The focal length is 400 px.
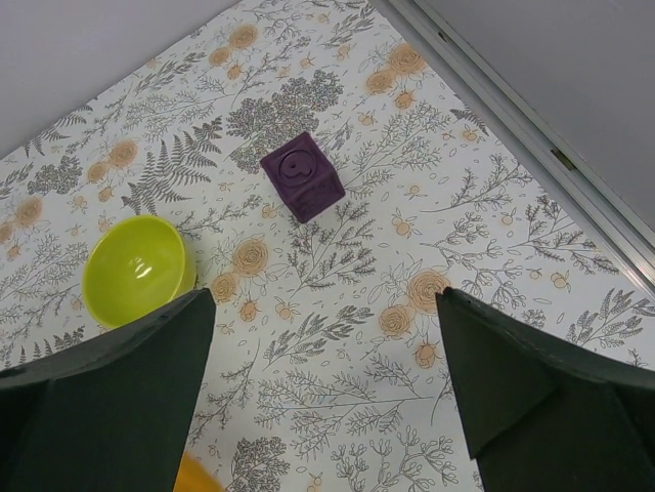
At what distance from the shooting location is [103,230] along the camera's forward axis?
46.9 centimetres

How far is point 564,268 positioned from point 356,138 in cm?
23.3

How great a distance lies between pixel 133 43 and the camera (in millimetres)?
522

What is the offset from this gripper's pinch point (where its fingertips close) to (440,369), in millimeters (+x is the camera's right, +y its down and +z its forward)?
(95, 81, 184)

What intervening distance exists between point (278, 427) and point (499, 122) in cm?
36.6

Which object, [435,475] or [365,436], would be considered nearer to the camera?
[435,475]

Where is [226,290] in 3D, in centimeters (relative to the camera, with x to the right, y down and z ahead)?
(-10.3, 4.0, 40.5)

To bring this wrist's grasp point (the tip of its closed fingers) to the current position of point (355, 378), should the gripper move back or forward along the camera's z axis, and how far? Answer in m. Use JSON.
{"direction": "forward", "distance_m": 0.198}

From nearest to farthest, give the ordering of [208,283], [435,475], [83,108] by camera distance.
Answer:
[435,475] < [208,283] < [83,108]

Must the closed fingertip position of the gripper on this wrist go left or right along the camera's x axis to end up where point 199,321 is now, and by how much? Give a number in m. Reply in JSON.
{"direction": "left", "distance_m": 0.042}

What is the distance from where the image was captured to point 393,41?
1.481 ft

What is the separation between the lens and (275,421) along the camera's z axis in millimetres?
352

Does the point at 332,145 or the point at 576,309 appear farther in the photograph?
the point at 332,145

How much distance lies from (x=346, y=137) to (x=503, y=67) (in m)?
0.187

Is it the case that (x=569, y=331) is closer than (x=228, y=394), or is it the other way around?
(x=569, y=331)

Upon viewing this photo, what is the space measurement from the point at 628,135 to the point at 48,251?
2.029ft

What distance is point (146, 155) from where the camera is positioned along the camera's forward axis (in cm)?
49.0

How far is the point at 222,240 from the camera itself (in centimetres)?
42.5

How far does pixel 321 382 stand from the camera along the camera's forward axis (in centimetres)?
35.3

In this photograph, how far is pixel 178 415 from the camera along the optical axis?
0.382 ft

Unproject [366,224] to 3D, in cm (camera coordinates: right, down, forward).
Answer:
(3.7, -2.5, 39.0)

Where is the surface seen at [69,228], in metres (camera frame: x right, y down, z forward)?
(-0.317, -0.028, 0.484)

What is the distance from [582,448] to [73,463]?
0.088 meters

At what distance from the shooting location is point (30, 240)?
1.619ft

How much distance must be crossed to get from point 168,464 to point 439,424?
10.34 inches

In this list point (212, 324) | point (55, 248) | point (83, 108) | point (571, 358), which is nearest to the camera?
point (571, 358)

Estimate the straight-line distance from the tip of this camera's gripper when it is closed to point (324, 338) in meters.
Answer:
0.225
